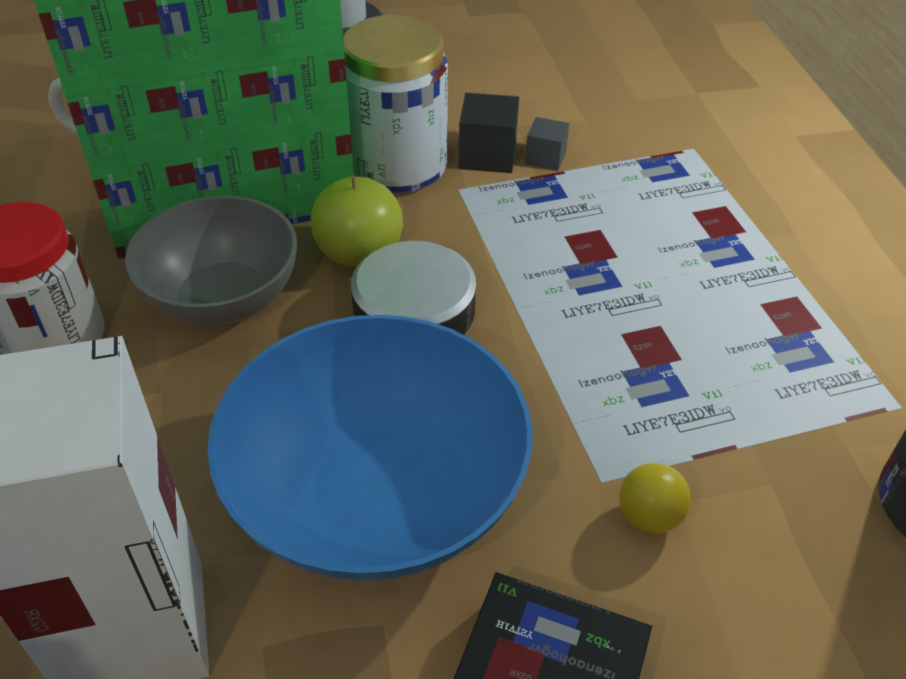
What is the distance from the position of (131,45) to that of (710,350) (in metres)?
0.426

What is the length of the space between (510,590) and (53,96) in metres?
0.541

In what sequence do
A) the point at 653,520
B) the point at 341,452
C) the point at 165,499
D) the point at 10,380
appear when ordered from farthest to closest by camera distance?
1. the point at 341,452
2. the point at 653,520
3. the point at 165,499
4. the point at 10,380

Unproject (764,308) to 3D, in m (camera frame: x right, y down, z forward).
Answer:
(0.222, -0.022, 0.672)

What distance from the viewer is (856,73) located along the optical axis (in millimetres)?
2316

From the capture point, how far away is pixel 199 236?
687mm

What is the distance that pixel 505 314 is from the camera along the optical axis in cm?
66.6

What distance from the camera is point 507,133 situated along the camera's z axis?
0.751 meters

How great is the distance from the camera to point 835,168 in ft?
2.589

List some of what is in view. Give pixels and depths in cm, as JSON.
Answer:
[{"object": "jar", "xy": [397, 101], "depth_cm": 68.9}, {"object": "ball", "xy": [655, 498], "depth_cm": 51.8}]

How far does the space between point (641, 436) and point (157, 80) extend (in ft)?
1.267

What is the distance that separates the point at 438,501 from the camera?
0.552m

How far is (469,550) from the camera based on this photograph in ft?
1.755

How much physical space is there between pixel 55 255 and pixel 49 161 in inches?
9.84

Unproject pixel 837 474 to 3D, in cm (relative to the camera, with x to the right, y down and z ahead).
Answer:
(23.4, 8.2, 57.4)

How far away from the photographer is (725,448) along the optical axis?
58.6cm

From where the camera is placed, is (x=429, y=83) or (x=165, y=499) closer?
(x=165, y=499)

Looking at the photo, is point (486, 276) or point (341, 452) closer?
point (341, 452)
